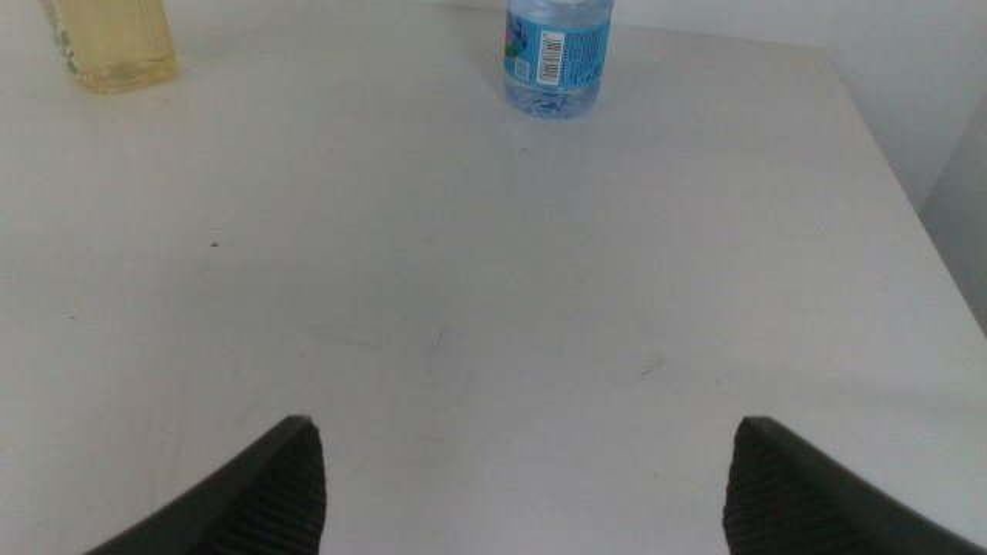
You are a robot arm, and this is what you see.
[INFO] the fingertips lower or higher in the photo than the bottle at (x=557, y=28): Lower.
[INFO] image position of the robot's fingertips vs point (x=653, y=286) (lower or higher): Lower.
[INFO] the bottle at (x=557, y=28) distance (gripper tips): 36.5 centimetres.
